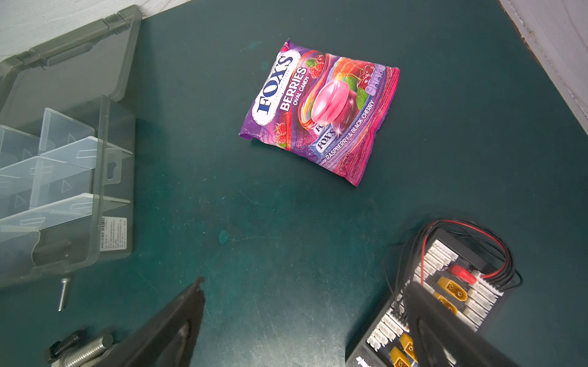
Is more or less of the thin screw near (x=64, y=287) found on the photo's right half than on its left half?
Less.
If the camera were level and pointing due south, would the thin screw near (x=64, y=287) be toward the east or west?
East.
